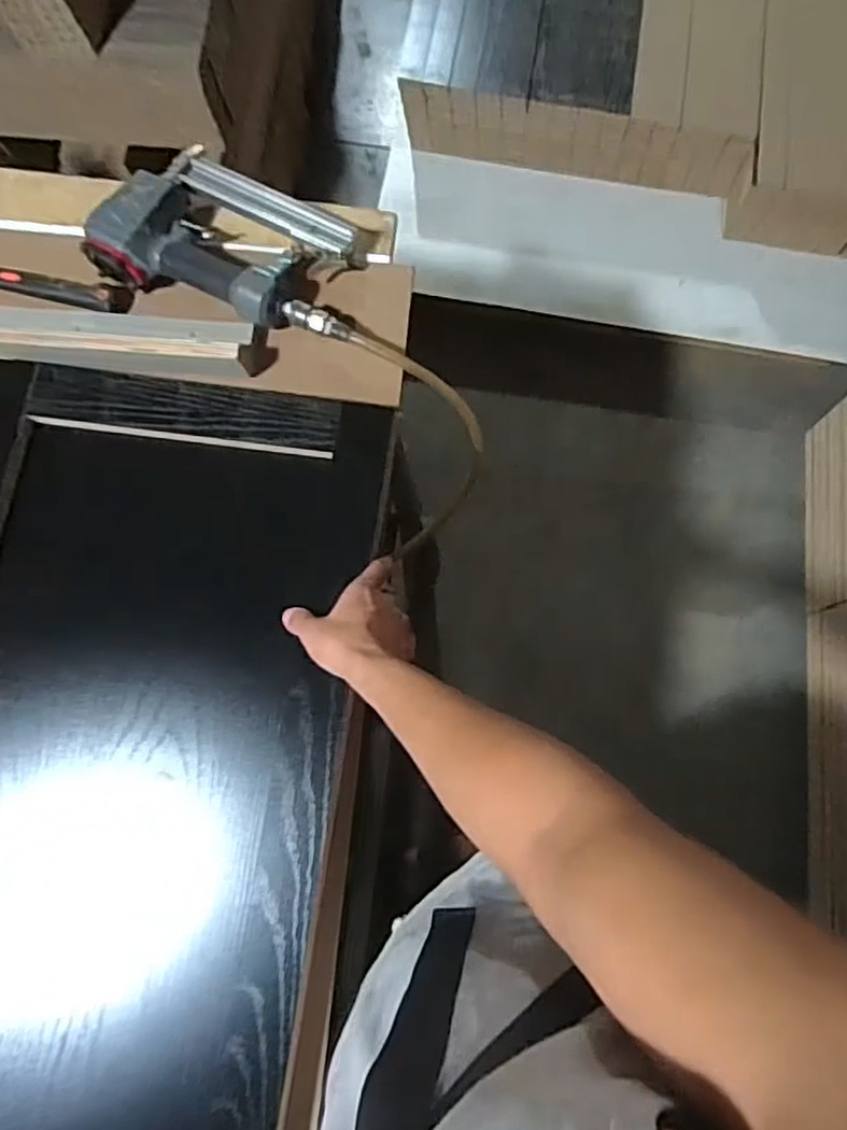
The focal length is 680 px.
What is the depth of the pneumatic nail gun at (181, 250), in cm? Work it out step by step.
Edge pixels: (103, 200), (312, 305)
Actual size ≈ 24.4 cm
Size in pixels = √((312 − 103)² + (305 − 200)²) = 234 px
Distance from the camera = focal length × actual size / size in pixels = 680 × 24.4 / 234 = 70.9 cm
